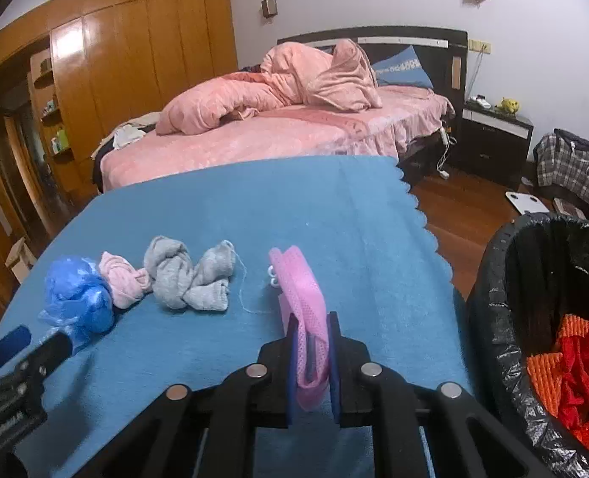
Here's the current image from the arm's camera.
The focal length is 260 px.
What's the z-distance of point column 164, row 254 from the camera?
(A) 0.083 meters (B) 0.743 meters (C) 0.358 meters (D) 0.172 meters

D

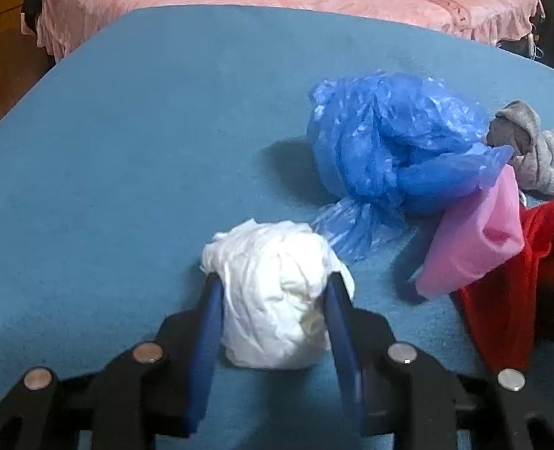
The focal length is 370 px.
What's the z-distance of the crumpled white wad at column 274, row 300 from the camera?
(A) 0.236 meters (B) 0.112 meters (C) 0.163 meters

B

